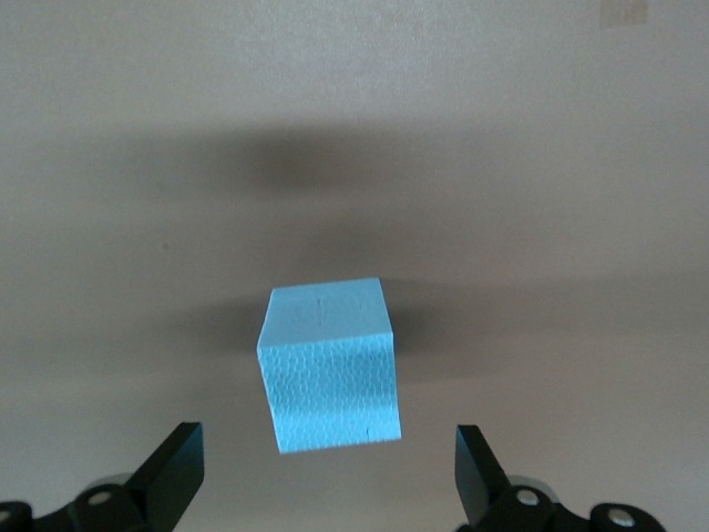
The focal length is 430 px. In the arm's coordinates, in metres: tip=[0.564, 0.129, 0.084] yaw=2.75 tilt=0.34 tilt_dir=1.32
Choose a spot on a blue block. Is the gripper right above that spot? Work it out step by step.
Blue block: at (326, 343)
Where the gripper would land: (331, 381)
Error right in the image ≈ -0.001 m
Error up in the image ≈ 0.019 m
Image right, in the arm's axes = (cos(yaw), sin(yaw)) = (cos(2.75), sin(2.75)) = (-0.924, 0.382)
Image up, in the arm's axes = (-sin(yaw), cos(yaw)) = (-0.382, -0.924)
Move = error right × image right + error up × image up = -0.001 × (-0.924, 0.382) + 0.019 × (-0.382, -0.924) = (-0.006, -0.018) m
Target = tip + move = (0.564, 0.129) + (-0.006, -0.018) = (0.558, 0.111) m
Distance to move = √((-0.006)² + (-0.018)²) = 0.019 m
Lined up (within 0.02 m)? 0.019 < 0.02, so yes
